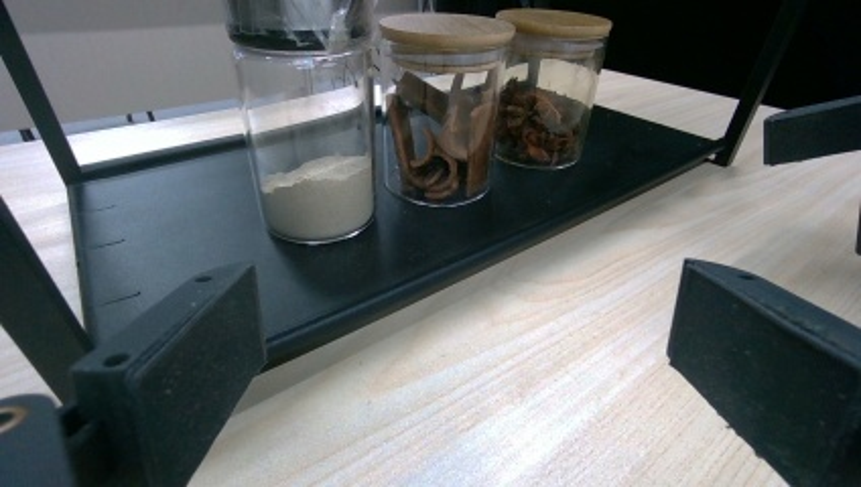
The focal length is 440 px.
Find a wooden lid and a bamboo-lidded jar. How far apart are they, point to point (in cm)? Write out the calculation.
Wooden lid: pixel (563, 25), depth ≈ 24.4 cm
Bamboo-lidded jar: pixel (443, 49), depth ≈ 19.6 cm
Difference across the image ≈ 7.7 cm
Depth difference = 24.4 − 19.6 = 4.8 cm
Total distance = √(difference across the image² + depth difference²) = √(7.7² + 4.8²) = 9.1 cm
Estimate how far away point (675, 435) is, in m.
0.142
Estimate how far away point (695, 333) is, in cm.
7.8
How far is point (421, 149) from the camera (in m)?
0.230
